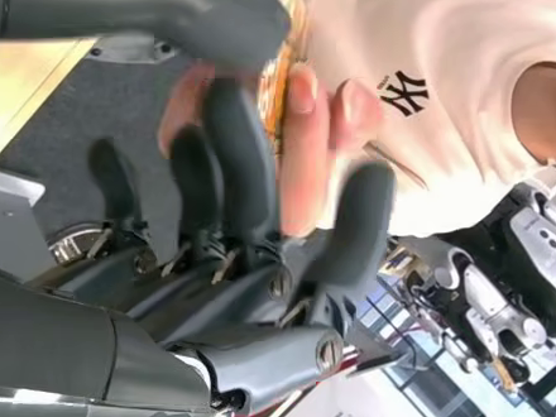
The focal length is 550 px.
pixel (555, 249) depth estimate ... 1.63 meters
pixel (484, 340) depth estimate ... 3.53 meters
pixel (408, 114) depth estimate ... 0.68 meters
